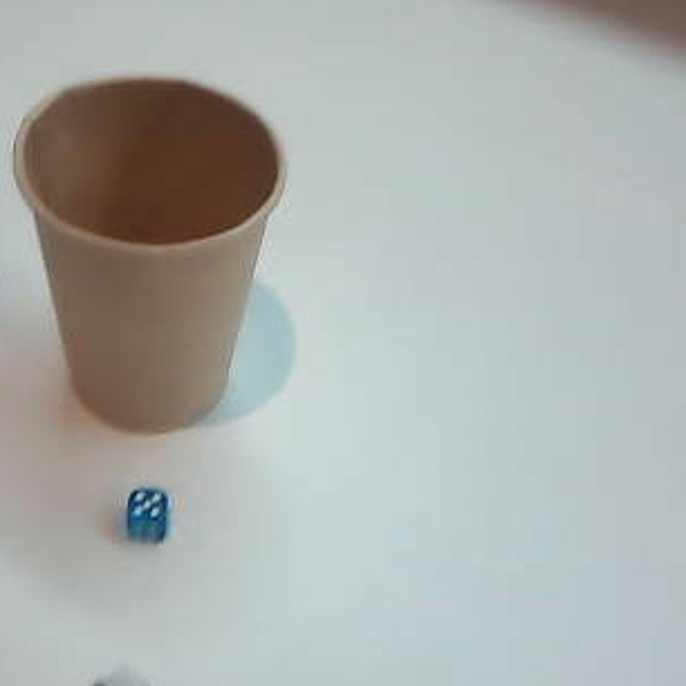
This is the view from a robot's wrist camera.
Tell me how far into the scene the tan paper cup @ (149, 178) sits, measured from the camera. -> approx. 31.6 centimetres
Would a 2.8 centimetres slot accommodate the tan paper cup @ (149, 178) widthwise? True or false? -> false
